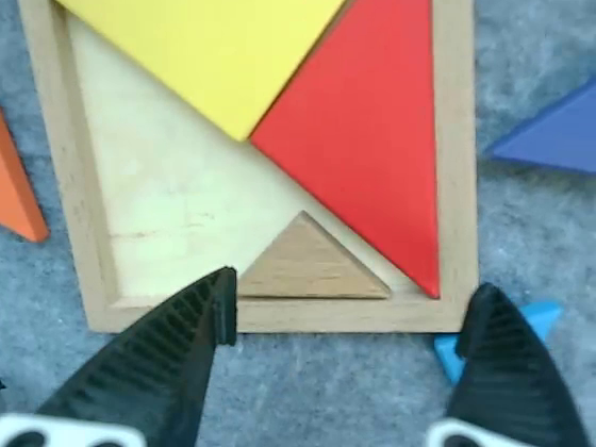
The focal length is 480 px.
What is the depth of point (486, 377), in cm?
8.9
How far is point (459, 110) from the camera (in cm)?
11.9
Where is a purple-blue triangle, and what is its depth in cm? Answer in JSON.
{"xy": [553, 132], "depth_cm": 11.6}
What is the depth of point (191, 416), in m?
0.093
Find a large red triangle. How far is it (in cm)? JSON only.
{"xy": [373, 117], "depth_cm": 12.3}
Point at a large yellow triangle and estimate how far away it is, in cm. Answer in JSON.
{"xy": [229, 22], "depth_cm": 12.4}
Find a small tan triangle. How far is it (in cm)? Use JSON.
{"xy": [311, 261], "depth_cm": 13.6}
